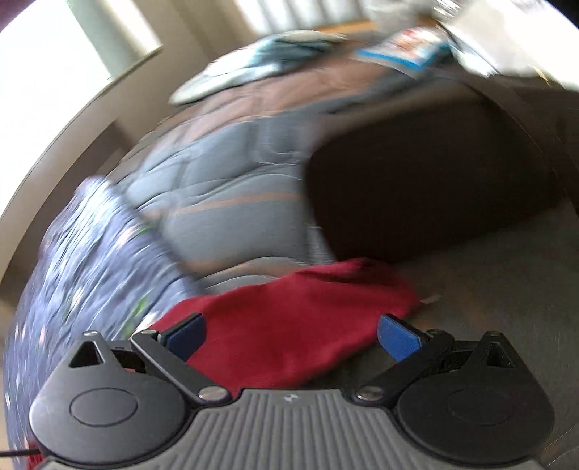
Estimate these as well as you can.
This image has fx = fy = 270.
Find which of the spot at <447, 256> and the spot at <193, 143> lies farther from the camera.
1: the spot at <447, 256>
2: the spot at <193, 143>
2
The spot at <93, 281> and the spot at <177, 140>: which one is nearer to the camera?
1: the spot at <177, 140>
2: the spot at <93, 281>
2
The spot at <265, 273> — depth?
1: 283 mm
2: 605 mm
1
What is the true 3D distance from the spot at <263, 259> to the spot at <447, 256>?
1: 93 mm
2: 189 mm
3: 385 mm
2
